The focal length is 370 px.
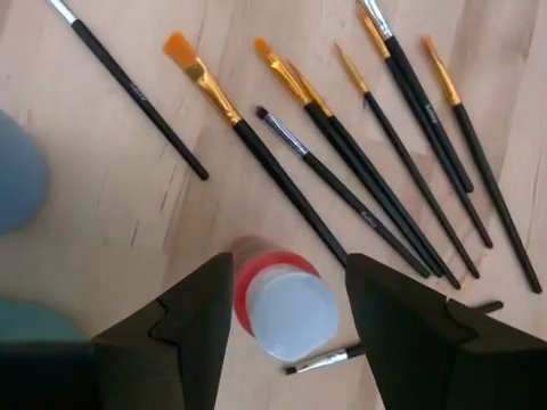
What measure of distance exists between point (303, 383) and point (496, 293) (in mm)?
133

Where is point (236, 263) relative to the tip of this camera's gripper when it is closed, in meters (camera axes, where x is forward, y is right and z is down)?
(0.088, -0.026, 0.012)

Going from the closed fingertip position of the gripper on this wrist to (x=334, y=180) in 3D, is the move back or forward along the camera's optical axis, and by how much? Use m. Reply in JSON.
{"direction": "forward", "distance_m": 0.101}

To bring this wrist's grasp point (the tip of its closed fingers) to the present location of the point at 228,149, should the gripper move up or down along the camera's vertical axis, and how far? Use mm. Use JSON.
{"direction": "up", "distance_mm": 50}

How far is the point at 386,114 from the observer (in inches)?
8.69

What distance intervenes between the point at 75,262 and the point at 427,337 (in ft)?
0.59

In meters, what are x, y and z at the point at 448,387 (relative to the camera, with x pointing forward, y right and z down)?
(0.060, 0.028, 0.030)

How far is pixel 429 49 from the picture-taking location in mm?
223

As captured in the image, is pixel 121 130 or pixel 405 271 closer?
pixel 121 130

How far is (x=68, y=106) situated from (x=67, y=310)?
10.7 centimetres

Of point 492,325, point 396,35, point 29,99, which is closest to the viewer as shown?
point 492,325

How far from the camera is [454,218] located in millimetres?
229

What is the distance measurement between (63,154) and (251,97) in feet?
0.34

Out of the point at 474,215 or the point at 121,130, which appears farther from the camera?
the point at 474,215

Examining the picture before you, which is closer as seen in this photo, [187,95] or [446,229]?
[187,95]

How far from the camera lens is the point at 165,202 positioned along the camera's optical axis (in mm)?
197

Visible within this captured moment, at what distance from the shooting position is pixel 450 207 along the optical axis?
22.9 centimetres

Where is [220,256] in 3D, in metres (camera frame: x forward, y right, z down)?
(0.104, -0.015, 0.015)

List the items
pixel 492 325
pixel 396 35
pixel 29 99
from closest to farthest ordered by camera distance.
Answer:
1. pixel 492 325
2. pixel 29 99
3. pixel 396 35

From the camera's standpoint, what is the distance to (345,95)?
216 mm

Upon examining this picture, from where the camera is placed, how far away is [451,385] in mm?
59

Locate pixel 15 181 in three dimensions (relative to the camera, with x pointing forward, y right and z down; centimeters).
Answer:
(14.4, -10.5, -0.9)

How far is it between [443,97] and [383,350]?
19.2 cm

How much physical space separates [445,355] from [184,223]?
0.16 m

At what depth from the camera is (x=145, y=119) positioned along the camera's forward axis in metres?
0.20

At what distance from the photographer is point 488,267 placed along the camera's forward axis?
23.3cm

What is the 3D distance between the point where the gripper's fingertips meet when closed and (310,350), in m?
0.02
